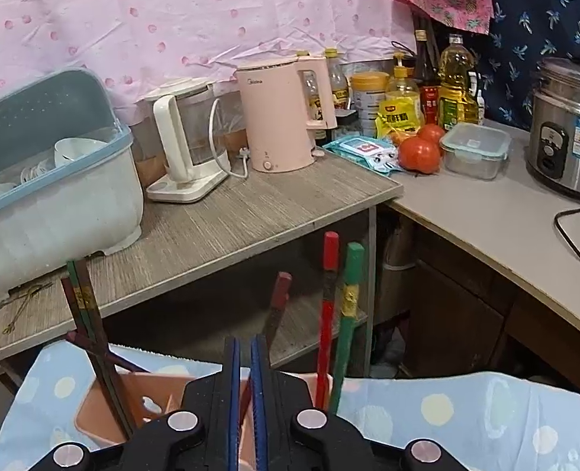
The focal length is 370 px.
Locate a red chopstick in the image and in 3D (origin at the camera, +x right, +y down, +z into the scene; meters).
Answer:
(328, 310), at (0.024, 0.045, 0.216)

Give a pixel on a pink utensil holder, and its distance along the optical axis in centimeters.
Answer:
[103,411], 24.8 centimeters

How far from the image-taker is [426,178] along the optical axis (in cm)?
72.6

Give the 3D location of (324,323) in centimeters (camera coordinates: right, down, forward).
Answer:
(2.2, 5.3, 21.9)

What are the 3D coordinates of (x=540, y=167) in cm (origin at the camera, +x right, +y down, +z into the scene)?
(52.6, -14.9, 62.9)

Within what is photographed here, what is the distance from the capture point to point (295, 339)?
83.2cm

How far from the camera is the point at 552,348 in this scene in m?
0.491

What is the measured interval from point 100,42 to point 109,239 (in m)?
0.409

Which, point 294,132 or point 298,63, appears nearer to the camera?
point 298,63

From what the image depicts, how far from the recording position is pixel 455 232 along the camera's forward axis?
0.555m

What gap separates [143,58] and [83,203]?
1.218 feet

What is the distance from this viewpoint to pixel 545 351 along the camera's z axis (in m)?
0.508

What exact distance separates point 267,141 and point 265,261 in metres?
0.420

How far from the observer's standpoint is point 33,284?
525mm

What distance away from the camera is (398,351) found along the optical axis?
48.35 inches

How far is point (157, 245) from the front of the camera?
0.580 m

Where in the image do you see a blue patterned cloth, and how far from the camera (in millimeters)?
[450, 429], 297 millimeters

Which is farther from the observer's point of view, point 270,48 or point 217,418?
point 270,48

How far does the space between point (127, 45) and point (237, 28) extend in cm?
25.6

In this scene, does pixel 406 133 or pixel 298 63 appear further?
pixel 406 133
